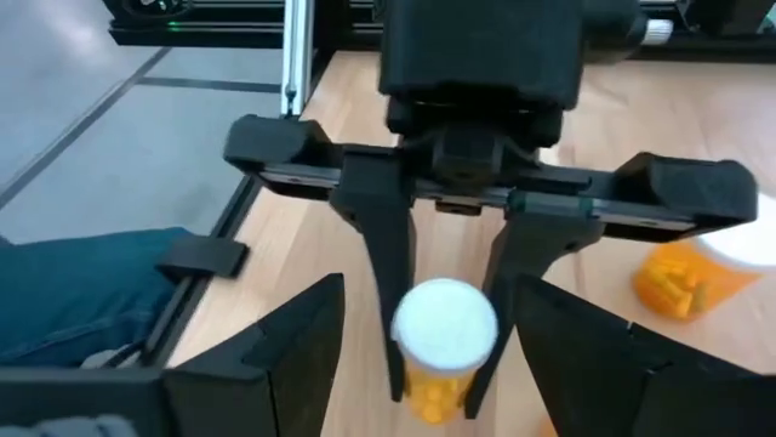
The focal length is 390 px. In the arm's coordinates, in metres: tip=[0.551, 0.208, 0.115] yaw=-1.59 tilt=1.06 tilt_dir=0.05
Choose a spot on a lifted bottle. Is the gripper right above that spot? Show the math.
Lifted bottle: pixel (443, 346)
Spot straight below the gripper: (428, 287)
Gap right in the picture ≈ 0.002 m
Gap up in the picture ≈ -0.018 m
Picture right, in the arm's axes = (cos(yaw), sin(yaw)) = (cos(-1.59), sin(-1.59)) = (-0.019, -1.000)
Picture up, in the arm's axes = (-sin(yaw), cos(yaw)) = (1.000, -0.019)
Move = gap right × picture right + gap up × picture up = 0.002 × (-0.019, -1.000) + (-0.018) × (1.000, -0.019) = (-0.018, -0.002) m
Target = tip + move = (0.551, 0.208) + (-0.018, -0.002) = (0.533, 0.206) m
Distance to move = √((-0.018)² + (-0.002)²) = 0.018 m
Lined up (within 0.02 m)? 0.018 < 0.02, so yes
